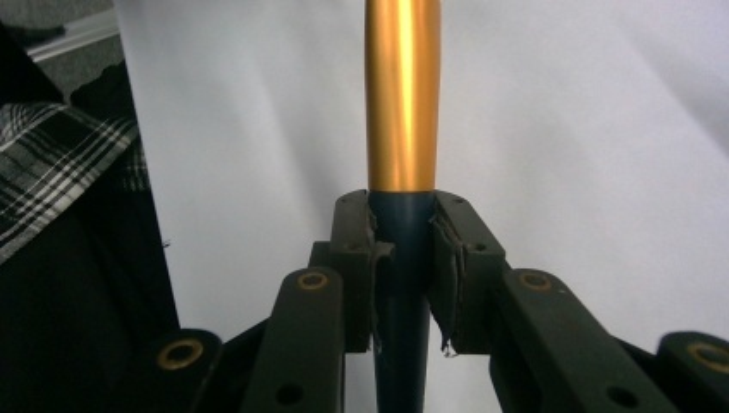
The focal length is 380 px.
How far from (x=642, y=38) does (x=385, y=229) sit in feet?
0.669

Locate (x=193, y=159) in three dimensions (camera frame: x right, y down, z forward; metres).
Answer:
(-0.087, -0.024, 0.191)

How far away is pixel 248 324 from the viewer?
16.4 cm

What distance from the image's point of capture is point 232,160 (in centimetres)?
19.0

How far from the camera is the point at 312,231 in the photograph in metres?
0.176

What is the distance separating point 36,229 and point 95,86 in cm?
17.0

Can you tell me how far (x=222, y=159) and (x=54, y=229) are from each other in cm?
8.9

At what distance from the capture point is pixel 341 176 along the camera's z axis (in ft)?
0.606

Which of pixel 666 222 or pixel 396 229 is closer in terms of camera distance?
pixel 396 229

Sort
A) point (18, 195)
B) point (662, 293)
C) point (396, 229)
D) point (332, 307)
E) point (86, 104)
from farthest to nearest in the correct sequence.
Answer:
1. point (86, 104)
2. point (18, 195)
3. point (662, 293)
4. point (396, 229)
5. point (332, 307)

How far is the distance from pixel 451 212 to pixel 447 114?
0.114 metres

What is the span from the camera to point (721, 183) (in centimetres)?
17.2

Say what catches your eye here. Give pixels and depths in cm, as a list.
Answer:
- gold collar [401, 95]: 8.4 cm
- plaid sleeve [52, 162]: 19.7 cm
- dark handle [401, 258]: 9.2 cm

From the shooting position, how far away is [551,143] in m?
0.183

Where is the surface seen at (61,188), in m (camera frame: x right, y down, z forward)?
(-0.158, -0.009, 0.194)

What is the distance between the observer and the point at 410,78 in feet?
0.272

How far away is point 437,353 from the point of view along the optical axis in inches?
6.16

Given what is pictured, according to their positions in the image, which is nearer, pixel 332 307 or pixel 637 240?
pixel 332 307
